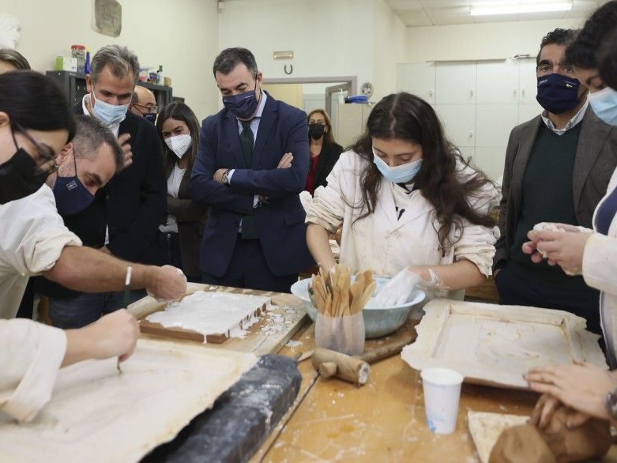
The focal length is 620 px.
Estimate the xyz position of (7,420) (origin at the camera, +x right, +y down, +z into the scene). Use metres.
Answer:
(-0.53, 0.34, 1.06)

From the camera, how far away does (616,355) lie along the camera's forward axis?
1.45 metres

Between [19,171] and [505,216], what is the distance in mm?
2051

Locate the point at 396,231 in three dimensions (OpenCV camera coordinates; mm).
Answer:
(300, 1, 2162)

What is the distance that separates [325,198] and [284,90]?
7.32m

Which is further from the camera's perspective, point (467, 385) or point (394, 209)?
point (394, 209)

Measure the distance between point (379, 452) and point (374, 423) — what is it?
12 cm

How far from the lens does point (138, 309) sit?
1929 mm

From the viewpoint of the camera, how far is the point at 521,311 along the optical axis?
1906mm

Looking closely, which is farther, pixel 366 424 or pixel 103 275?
pixel 103 275

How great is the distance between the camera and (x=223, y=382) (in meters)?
1.19

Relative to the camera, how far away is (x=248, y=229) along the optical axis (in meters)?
2.90

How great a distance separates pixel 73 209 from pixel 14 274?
18.6 inches

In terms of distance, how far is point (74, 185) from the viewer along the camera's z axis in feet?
7.31

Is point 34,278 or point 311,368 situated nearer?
point 311,368

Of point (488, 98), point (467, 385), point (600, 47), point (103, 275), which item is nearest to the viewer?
point (600, 47)

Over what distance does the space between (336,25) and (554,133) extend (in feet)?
16.4

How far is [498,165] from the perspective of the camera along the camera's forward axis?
8399 millimetres

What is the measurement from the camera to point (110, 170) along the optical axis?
88.7 inches

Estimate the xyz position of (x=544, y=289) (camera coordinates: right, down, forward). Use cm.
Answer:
(87, 22, 239)

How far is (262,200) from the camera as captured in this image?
2906 mm

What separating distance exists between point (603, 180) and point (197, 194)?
1698 millimetres

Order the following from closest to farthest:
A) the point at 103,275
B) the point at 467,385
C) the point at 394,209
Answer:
the point at 467,385 < the point at 103,275 < the point at 394,209
